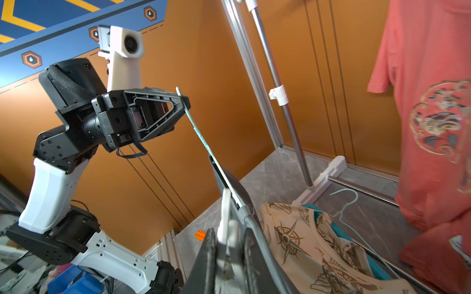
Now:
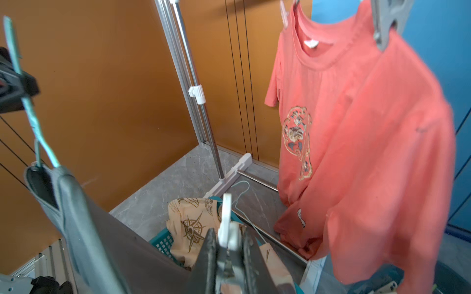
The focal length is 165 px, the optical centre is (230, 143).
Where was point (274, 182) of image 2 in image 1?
[387, 193]
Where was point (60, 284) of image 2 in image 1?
[175, 269]
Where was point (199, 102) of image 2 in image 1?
[280, 103]
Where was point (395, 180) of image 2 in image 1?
out of view
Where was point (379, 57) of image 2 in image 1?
out of view
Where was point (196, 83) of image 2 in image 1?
[277, 84]
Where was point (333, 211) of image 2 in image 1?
out of view
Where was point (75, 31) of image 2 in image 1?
[175, 65]
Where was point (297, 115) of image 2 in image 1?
[444, 95]
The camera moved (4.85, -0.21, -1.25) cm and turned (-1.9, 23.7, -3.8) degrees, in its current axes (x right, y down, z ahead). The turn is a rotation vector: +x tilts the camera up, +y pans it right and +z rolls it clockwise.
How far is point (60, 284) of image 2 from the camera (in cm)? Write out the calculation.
Same point in image 1: (175, 269)
Lens distortion: small, but non-square pixels can throw off triangulation
Depth by eye ≈ 51.2 cm
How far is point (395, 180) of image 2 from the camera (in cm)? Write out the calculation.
Same point in image 1: out of view, so can't triangulate
Depth by eye ≈ 12.9 cm
